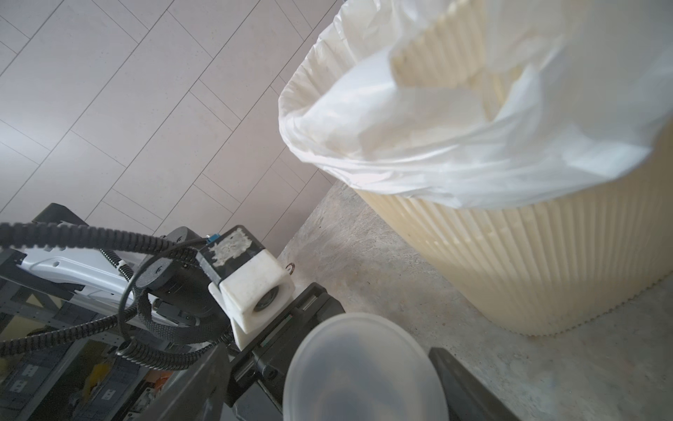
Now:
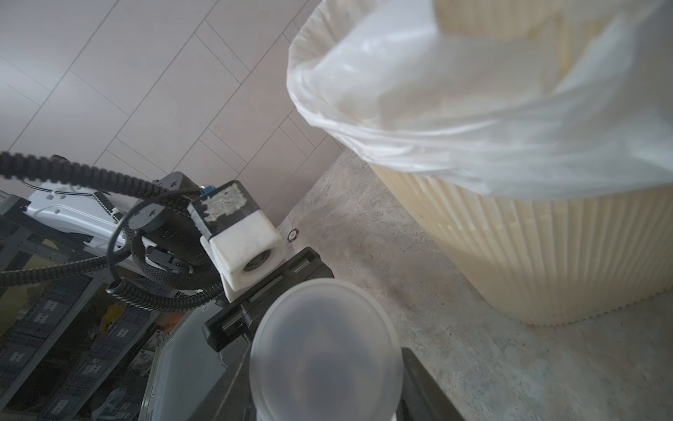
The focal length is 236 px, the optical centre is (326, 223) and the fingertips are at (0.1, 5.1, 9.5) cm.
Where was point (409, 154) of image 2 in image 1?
[390, 179]
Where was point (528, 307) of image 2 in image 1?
[525, 317]
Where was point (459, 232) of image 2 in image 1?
[445, 246]
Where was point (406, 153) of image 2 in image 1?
[387, 178]
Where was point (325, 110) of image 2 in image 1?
[315, 148]
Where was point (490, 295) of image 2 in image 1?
[487, 309]
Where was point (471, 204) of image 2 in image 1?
[451, 218]
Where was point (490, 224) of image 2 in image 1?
[471, 236]
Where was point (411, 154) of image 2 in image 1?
[391, 179]
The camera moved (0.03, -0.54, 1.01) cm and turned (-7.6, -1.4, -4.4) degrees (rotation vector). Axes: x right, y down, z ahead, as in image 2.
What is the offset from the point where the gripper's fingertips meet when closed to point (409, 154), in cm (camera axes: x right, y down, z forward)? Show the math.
In image 1: (390, 179)
Lens distortion: small
Corrected for the turn = (390, 179) rotated by (7.6, 1.4, 4.4) degrees = (403, 151)
Parallax in x = 403 − 409 = -6 px, too small to triangulate
Depth ≈ 7.8 cm
Right of the camera ≈ 2.8 cm
Down from the camera ≈ -2.1 cm
From the fingertips = (right, down, depth) − fingertips = (2.8, -2.1, 7.8) − (0.1, 5.1, 9.5) = (2.7, -7.2, -1.7) cm
Is that point where the fingertips would close? no
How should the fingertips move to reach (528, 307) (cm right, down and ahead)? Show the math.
In image 1: (525, 317)
Lens distortion: small
Corrected for the turn = (525, 317) rotated by (7.6, 1.4, 4.4) degrees = (519, 298)
Parallax in x = 519 − 528 = -9 px, too small to triangulate
Depth ≈ 19.9 cm
Right of the camera ≈ 17.2 cm
Down from the camera ≈ 6.6 cm
From the fingertips = (right, down, depth) − fingertips = (17.2, 6.6, 19.9) − (0.1, 5.1, 9.5) = (17.1, 1.5, 10.4) cm
Is that point where the fingertips would close? no
